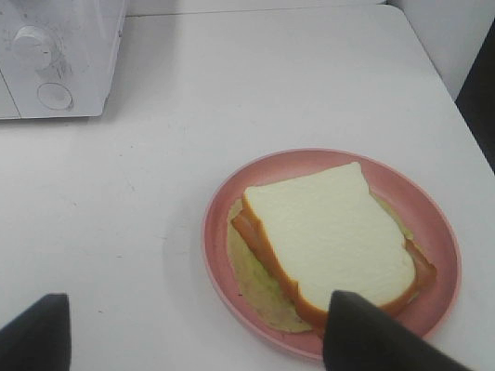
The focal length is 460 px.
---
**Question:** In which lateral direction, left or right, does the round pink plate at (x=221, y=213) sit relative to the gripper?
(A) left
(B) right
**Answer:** B

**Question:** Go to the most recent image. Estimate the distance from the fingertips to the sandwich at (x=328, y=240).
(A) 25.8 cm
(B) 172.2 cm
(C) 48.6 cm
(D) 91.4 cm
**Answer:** A

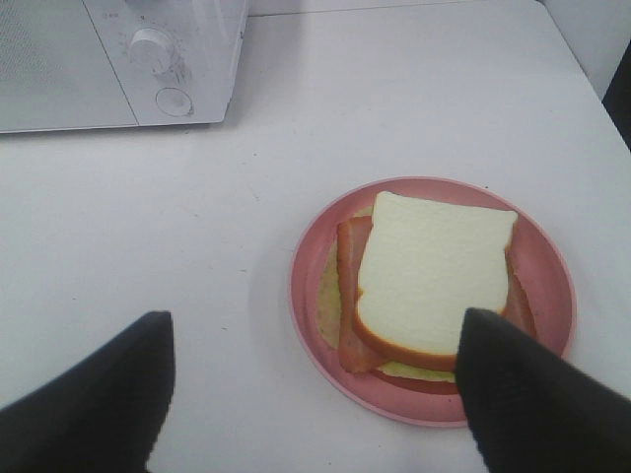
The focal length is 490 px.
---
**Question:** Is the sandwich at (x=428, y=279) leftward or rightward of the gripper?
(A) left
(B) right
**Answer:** B

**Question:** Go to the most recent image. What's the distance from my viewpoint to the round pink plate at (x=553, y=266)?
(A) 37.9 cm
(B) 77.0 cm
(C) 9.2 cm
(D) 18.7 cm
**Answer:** A

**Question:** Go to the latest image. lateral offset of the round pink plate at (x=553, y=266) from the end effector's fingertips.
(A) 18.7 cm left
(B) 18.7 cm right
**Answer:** B

